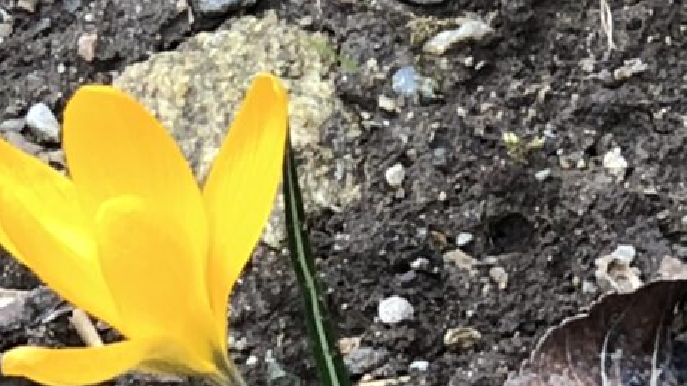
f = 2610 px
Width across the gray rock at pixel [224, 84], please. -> 0.03 m
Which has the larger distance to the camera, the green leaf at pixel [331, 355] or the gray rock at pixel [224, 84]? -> the gray rock
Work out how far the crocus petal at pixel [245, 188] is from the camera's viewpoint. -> 0.30 m
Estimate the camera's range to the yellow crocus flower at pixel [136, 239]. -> 0.29 m
